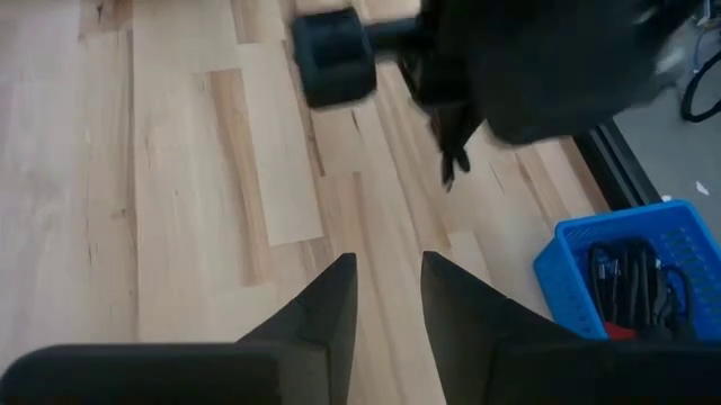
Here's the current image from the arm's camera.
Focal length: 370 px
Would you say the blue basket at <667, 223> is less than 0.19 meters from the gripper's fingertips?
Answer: No.
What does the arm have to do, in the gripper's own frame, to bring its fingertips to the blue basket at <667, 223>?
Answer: Right 0.219 meters / down 0.052 meters / forward 0.150 meters.
